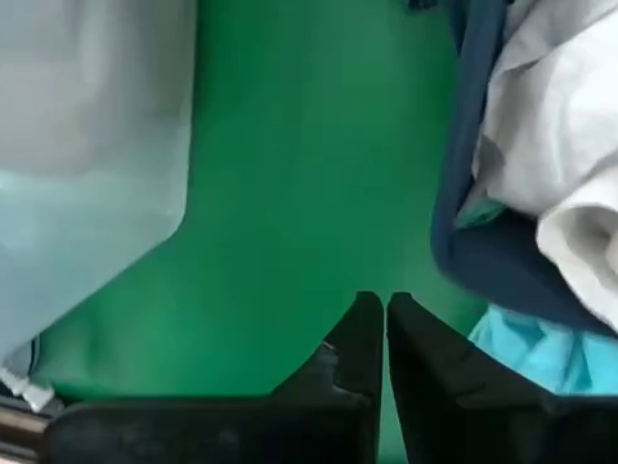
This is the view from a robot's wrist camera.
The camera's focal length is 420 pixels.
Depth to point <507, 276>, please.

Point <507, 276> has a depth from the camera of 15.9 cm.

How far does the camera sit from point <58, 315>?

The distance from the camera to point <58, 315> is 21.8 cm.

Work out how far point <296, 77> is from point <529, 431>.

From point <296, 77> to point <529, 431> it is 26.5 cm.

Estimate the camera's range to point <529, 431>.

The camera sees point <529, 431> at a depth of 3.8 cm.

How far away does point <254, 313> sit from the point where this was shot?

The camera depth at point <254, 313> is 32.8 cm.

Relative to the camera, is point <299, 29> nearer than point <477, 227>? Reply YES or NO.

NO

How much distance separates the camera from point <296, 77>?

The distance between the lens and point <296, 77> is 27.4 cm.

